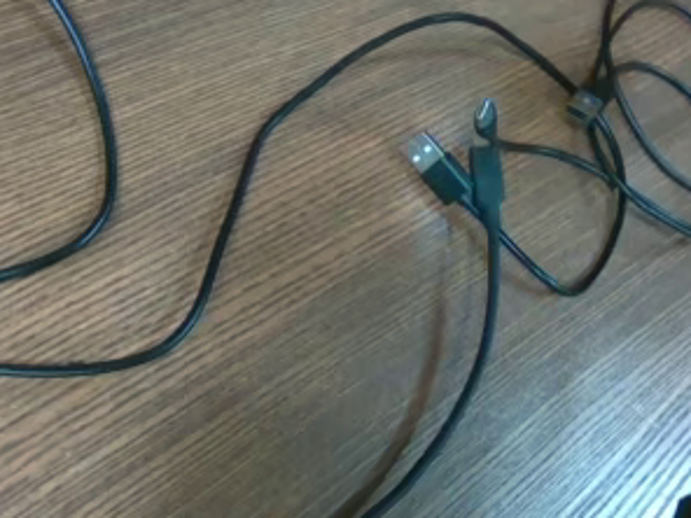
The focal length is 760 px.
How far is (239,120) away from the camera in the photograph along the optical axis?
0.269m

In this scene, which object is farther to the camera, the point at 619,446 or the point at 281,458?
the point at 619,446

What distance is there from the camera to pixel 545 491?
0.923 ft

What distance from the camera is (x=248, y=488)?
23.4cm

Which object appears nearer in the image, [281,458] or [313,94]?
[281,458]

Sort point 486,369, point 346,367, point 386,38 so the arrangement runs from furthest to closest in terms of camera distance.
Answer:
point 386,38, point 486,369, point 346,367

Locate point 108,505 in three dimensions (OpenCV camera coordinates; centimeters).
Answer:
(-6.8, 7.0, 21.5)

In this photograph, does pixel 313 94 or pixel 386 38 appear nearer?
pixel 313 94

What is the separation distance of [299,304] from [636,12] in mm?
252

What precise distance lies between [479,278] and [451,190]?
0.119ft

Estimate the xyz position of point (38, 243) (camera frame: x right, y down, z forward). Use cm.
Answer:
(-9.3, -0.5, 22.7)

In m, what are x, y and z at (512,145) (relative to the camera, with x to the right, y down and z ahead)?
(0.070, -0.048, 0.322)

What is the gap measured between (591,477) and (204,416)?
155mm

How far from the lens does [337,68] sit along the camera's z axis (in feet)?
0.962

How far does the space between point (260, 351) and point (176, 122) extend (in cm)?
8.3

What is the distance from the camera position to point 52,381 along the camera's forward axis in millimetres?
218

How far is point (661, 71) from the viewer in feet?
1.253

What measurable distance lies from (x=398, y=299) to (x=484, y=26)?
0.453ft

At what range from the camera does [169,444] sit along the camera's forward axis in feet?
0.745

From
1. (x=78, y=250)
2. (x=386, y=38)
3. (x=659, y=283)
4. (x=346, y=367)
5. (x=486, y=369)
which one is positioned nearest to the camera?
(x=78, y=250)

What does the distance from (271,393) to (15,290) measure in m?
0.085

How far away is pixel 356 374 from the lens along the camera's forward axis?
26.1 centimetres

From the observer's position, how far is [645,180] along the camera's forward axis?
0.355 metres
